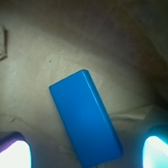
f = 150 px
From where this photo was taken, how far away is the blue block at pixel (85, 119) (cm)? Maybe 9.9 cm.
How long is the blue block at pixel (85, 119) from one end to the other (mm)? 63 mm, roughly.
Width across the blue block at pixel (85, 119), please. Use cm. Maybe 3.0 cm.
